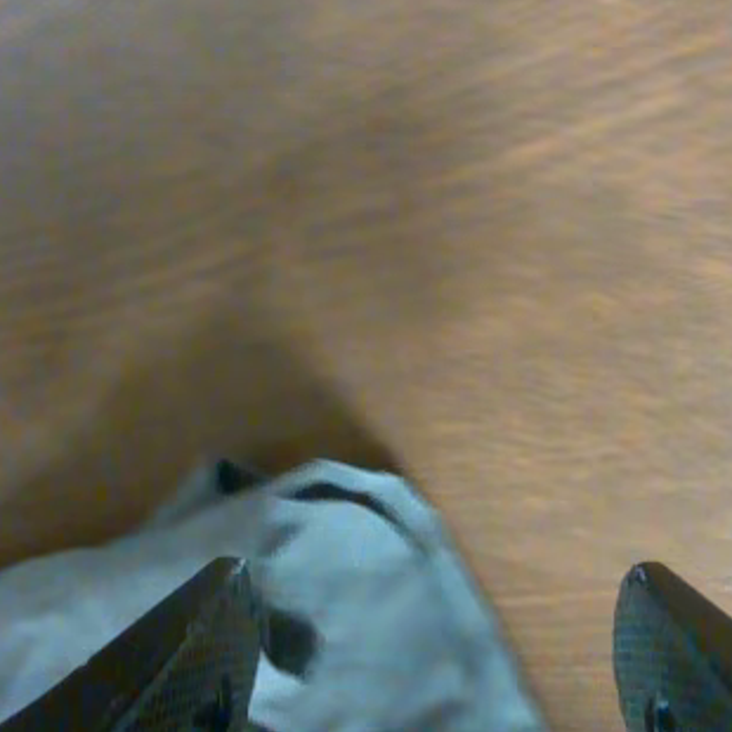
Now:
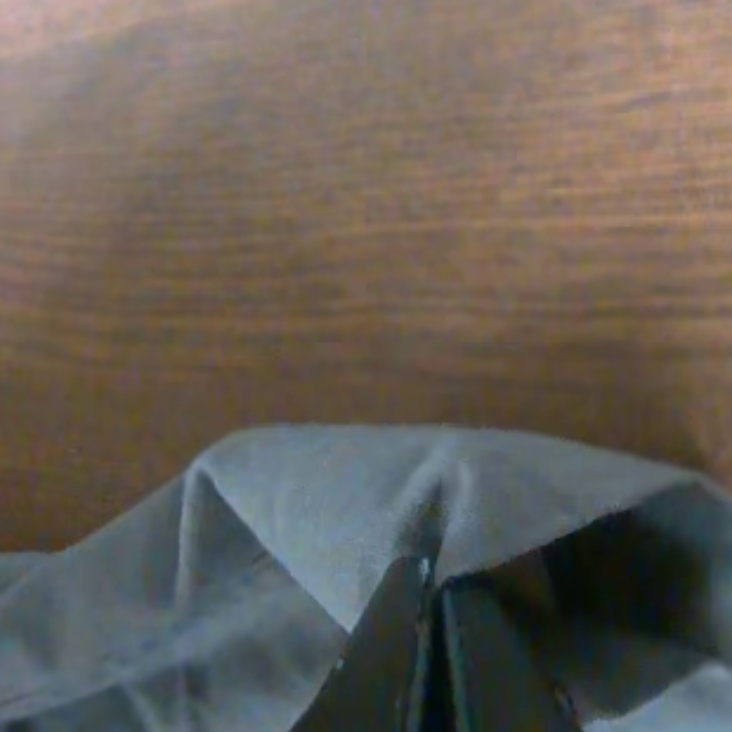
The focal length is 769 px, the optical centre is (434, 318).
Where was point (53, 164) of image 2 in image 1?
out of view
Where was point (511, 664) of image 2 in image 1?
on the gripper
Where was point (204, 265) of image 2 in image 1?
[143, 226]
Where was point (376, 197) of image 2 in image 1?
[257, 126]
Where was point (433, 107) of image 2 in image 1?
[274, 38]
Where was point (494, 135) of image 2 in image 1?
[330, 47]
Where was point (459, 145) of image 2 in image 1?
[306, 63]
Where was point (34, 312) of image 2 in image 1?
[21, 312]
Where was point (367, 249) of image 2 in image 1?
[265, 170]
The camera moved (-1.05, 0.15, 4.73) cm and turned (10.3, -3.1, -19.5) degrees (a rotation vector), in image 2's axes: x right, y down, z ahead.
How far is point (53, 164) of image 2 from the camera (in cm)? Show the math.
Same point in image 1: out of view, so can't triangulate
Depth ≈ 23.5 cm
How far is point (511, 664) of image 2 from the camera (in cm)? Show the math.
Same point in image 1: it moves with the camera, so can't triangulate
Depth ≈ 6.6 cm
